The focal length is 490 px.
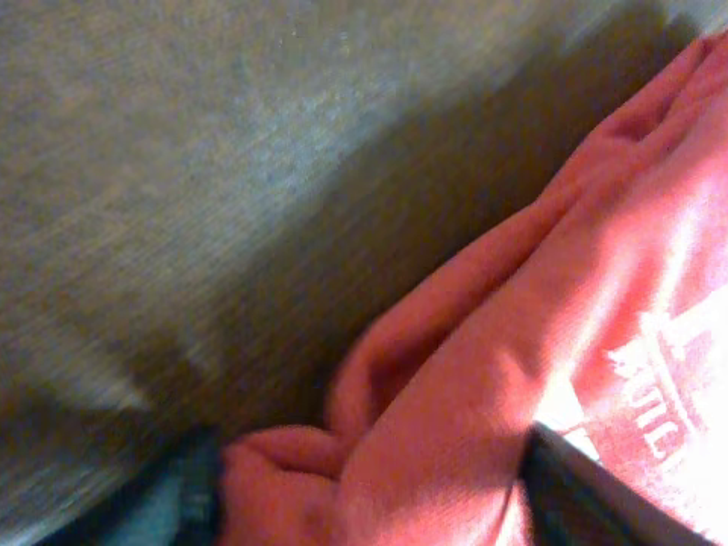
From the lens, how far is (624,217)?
9.9cm

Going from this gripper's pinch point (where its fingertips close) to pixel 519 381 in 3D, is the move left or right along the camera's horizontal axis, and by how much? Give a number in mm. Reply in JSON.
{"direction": "right", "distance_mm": 26}

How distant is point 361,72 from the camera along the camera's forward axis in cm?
10.2

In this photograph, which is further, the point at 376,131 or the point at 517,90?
the point at 517,90

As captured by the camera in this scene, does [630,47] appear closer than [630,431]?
No

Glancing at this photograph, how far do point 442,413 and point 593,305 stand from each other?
0.036 m

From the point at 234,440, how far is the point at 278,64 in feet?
0.244

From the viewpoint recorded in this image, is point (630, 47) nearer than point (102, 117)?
No

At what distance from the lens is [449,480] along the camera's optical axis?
79 mm

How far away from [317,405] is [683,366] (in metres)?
0.077

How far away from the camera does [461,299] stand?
10.8 cm

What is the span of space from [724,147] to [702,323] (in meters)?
0.039

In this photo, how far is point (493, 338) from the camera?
89mm

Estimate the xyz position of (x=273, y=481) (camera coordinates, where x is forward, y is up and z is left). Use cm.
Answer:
(8.9, -3.8, 1.6)

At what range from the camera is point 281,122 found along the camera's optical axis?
95 millimetres

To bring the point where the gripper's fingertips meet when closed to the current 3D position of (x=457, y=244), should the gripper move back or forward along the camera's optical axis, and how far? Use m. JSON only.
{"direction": "forward", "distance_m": 0.030}

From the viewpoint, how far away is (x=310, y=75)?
0.096 metres

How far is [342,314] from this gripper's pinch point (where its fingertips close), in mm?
29

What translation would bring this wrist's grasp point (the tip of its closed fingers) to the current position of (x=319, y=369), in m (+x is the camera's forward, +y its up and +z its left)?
(0.014, 0.013, 0.011)

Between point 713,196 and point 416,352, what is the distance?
71mm

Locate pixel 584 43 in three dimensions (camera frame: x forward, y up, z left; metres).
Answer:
(0.140, 0.066, -0.064)

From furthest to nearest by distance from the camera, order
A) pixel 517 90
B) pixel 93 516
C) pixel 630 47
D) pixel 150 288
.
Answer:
pixel 630 47 > pixel 517 90 > pixel 150 288 > pixel 93 516

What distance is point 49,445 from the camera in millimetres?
82

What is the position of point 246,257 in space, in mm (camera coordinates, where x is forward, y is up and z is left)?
(95, 3, 23)

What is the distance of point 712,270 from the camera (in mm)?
100

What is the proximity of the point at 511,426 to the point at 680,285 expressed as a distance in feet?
0.159

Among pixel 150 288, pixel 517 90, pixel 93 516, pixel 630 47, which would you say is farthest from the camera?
pixel 630 47
